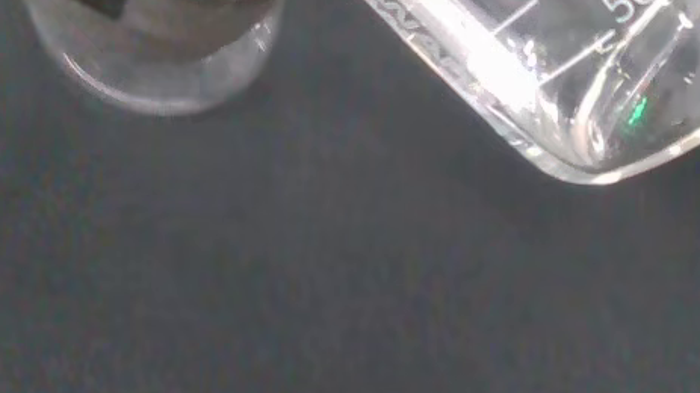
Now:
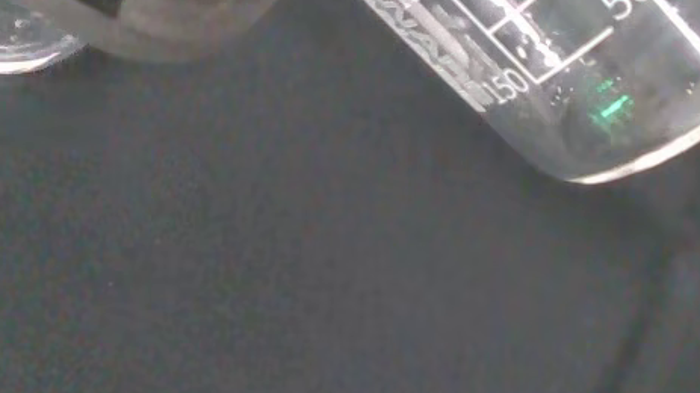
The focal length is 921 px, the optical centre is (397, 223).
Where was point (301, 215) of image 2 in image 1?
[471, 249]
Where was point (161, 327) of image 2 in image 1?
[331, 368]
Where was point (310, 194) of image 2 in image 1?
[479, 227]
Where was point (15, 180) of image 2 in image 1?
[187, 221]
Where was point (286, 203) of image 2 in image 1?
[454, 237]
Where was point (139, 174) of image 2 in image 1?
[306, 211]
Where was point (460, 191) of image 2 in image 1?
[641, 220]
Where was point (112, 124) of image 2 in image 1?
[278, 162]
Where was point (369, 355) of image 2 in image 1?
out of view
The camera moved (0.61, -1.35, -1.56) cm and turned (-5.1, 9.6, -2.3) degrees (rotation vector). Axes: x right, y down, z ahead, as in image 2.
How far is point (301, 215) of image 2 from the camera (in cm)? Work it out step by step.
Match in image 1: (471, 249)
Lens distortion: small
Without the rotation = (471, 249) rotated by (5.1, -9.6, 2.3) degrees = (317, 167)
Parallax in y = 167 − 215 = -48 px
Pixels from centre = 167 − 223 = -56 px
Depth = (focal length × move down − pixels from centre × move ahead) ÷ parallax = (921 × (-1.35) − (-56) × (-1.56)) ÷ (-48) = (-1243.35 − 87.36) ÷ (-48) = -1330.71 ÷ (-48) = 27.7 cm
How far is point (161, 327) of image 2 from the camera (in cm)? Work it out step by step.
Match in image 1: (331, 368)
Lens distortion: small
Without the rotation = (331, 368) rotated by (5.1, -9.6, 2.3) degrees = (170, 282)
Parallax in y = 282 − 327 = -45 px
Pixels from centre = 282 − 223 = 59 px
Depth = (focal length × move down − pixels from centre × move ahead) ÷ parallax = (921 × (-1.35) − 59 × (-1.56)) ÷ (-45) = (-1243.35 − (-92.04)) ÷ (-45) = -1151.31 ÷ (-45) = 25.6 cm
